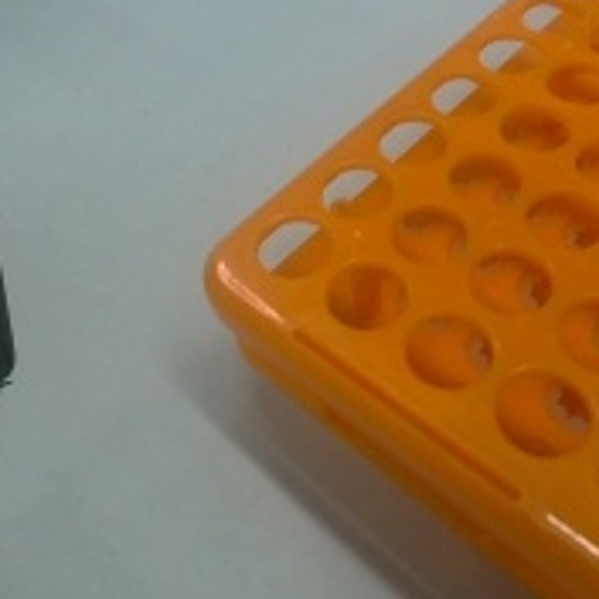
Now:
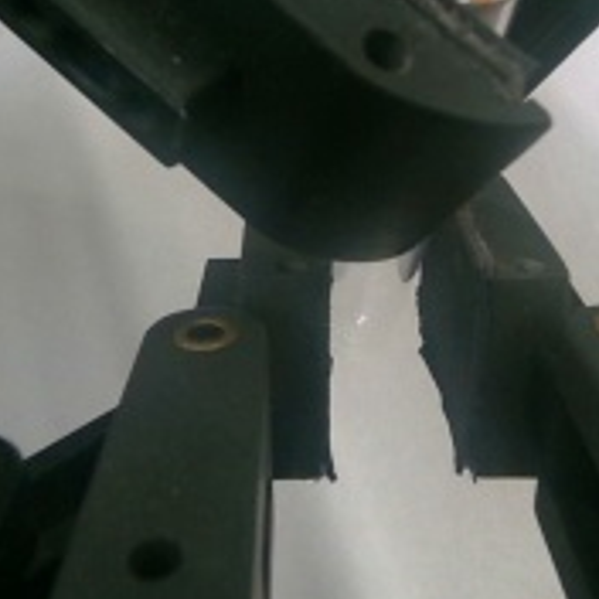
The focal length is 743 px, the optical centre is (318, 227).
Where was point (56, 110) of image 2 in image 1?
out of view
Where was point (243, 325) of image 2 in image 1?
moved
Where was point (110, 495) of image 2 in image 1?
on the gripper
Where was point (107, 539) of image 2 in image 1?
on the gripper
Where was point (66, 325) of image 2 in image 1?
out of view
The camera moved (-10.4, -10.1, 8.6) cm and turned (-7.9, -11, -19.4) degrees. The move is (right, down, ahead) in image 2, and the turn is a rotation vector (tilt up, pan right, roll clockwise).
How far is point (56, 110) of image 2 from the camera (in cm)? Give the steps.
Same point in image 1: out of view, so can't triangulate
Estimated depth ≈ 24.5 cm
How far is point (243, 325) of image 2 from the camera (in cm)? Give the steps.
Same point in image 1: it moved, so can't triangulate
Estimated depth ≈ 7.6 cm
